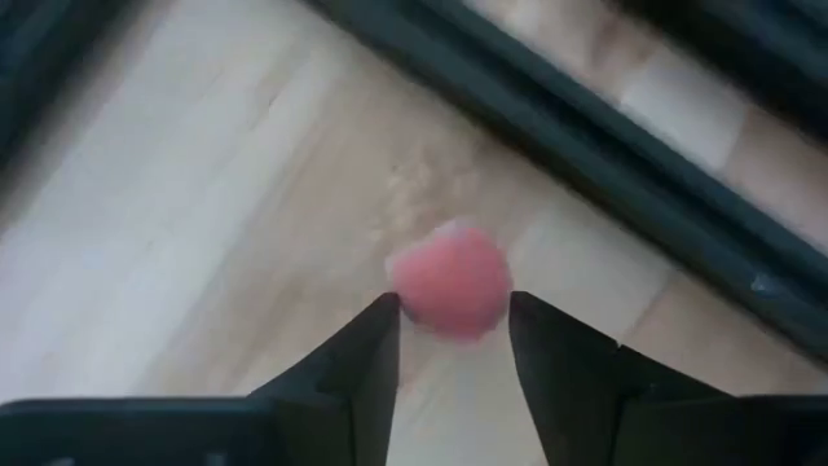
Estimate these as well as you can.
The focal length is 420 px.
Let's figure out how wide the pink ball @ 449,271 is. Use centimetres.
The width across the pink ball @ 449,271 works out to 3.4 cm.
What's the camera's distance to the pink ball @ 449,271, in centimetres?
The depth of the pink ball @ 449,271 is 12.5 cm.
